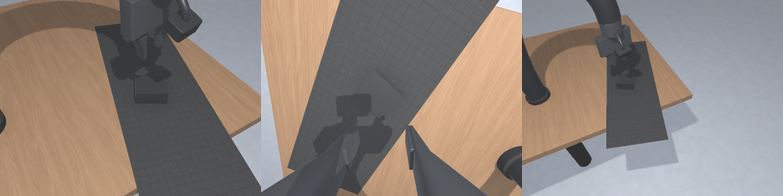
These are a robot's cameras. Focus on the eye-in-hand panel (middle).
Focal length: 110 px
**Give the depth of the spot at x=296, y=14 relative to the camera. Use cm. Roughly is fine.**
18 cm

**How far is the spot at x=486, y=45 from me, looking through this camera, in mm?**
187 mm

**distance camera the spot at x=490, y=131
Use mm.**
245 mm

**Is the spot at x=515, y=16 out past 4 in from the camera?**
Yes

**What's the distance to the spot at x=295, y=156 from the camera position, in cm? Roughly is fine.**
29 cm

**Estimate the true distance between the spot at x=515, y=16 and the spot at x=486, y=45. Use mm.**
51 mm

